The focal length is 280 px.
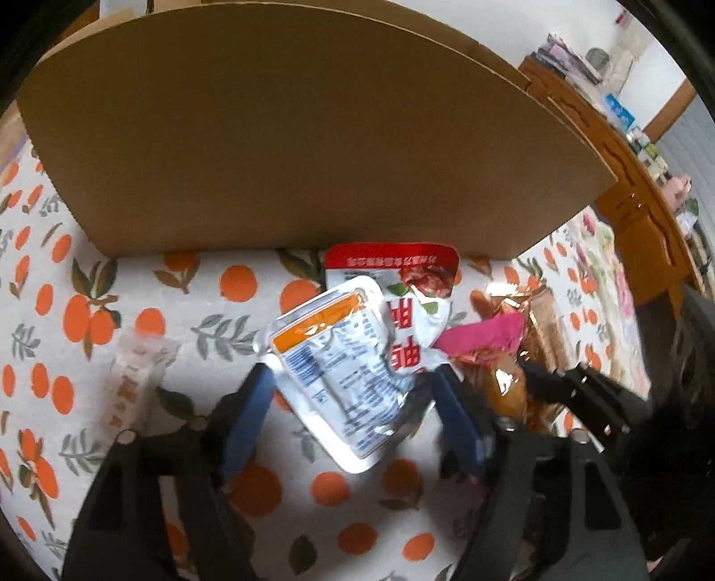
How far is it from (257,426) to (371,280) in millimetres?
86

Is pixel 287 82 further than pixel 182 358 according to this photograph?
No

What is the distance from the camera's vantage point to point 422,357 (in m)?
0.132

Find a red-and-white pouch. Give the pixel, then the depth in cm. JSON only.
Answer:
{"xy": [402, 286], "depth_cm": 13.8}

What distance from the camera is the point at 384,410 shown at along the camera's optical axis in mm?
124

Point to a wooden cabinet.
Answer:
[635, 210]

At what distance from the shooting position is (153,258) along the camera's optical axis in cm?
12.1

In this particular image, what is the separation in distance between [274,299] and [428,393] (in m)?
0.092

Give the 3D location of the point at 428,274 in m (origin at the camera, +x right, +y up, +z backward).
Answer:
(0.038, 0.012, -0.137)

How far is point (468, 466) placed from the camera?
70 millimetres

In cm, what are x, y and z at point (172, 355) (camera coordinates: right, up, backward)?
(-8.6, -2.8, -10.7)

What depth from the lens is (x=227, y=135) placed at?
69 mm

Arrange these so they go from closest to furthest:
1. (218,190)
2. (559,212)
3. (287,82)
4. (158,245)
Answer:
(287,82) < (218,190) < (158,245) < (559,212)

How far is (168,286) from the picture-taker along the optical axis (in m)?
0.120

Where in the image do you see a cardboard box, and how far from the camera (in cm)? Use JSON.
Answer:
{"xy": [291, 134], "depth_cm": 7.5}

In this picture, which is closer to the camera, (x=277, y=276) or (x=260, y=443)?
(x=260, y=443)

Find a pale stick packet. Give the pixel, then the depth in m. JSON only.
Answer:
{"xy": [134, 371], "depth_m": 0.088}

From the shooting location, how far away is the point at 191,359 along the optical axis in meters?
0.112

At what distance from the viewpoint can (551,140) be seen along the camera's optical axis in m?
0.081

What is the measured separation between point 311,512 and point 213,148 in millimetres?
156

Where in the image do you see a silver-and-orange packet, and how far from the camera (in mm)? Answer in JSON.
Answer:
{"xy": [340, 367], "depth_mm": 125}

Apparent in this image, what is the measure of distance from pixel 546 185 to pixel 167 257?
21.0cm
